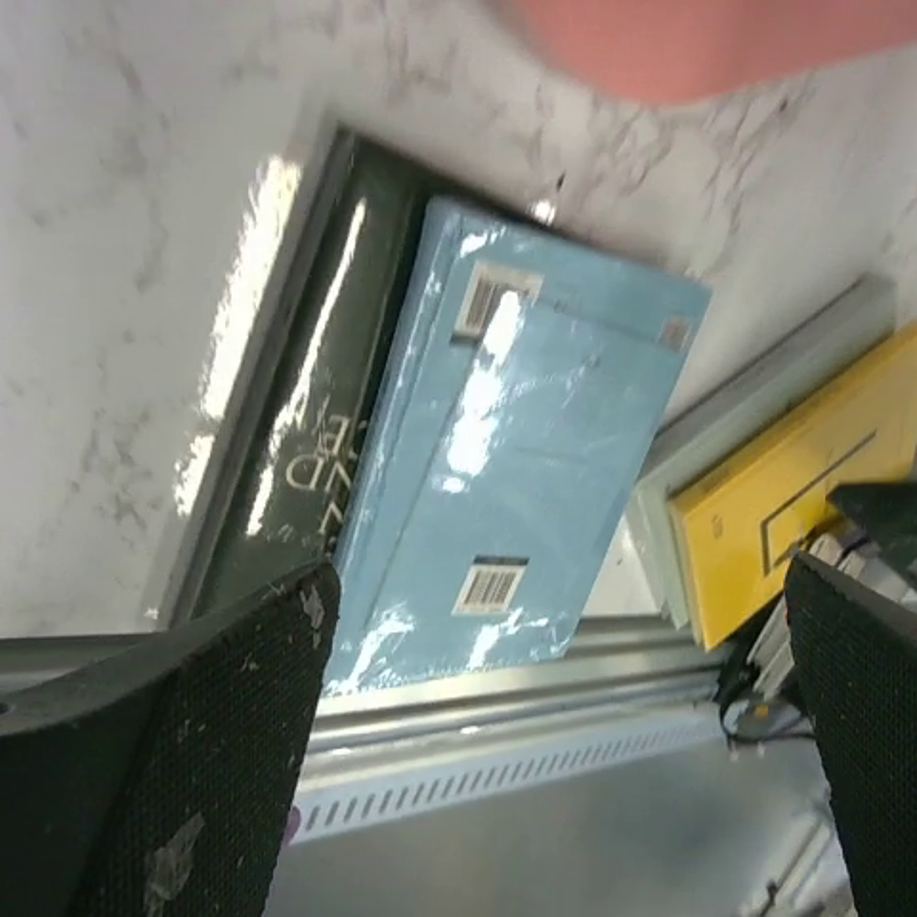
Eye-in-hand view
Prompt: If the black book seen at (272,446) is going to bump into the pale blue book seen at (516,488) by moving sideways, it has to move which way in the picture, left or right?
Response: right

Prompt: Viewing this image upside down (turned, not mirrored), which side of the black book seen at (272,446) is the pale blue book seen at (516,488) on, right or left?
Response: left

